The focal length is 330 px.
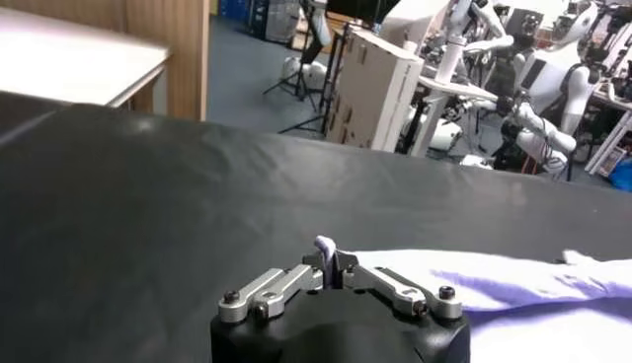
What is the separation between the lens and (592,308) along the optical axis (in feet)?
1.049

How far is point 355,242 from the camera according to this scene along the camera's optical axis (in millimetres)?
383

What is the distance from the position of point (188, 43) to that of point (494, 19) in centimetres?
245.0

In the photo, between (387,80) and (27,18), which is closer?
(27,18)

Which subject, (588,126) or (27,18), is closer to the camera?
(27,18)

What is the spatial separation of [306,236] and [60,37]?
0.895 m

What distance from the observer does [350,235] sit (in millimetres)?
391

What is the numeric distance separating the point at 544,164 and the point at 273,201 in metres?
2.172

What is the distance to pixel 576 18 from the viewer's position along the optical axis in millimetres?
1641

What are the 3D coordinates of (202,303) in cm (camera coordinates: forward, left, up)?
(27.0, 9.5, -10.1)

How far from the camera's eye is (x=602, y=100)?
10.373 ft

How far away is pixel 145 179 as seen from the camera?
0.395 m

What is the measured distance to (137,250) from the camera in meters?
0.302

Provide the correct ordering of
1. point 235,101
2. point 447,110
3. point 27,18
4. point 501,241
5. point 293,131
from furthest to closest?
point 235,101, point 293,131, point 447,110, point 27,18, point 501,241

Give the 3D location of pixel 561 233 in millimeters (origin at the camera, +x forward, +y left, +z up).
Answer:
(515, -393, -81)

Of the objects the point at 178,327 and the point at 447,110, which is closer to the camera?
the point at 178,327

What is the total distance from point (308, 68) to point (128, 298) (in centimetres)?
361.5

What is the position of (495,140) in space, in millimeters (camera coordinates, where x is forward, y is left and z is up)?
(3600, -1998, 468)

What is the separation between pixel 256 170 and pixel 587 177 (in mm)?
3822

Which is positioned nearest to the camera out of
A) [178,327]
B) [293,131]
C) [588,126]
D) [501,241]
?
[178,327]

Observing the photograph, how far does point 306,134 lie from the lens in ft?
8.672

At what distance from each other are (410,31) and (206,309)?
2.488 m

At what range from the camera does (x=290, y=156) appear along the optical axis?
0.525 meters
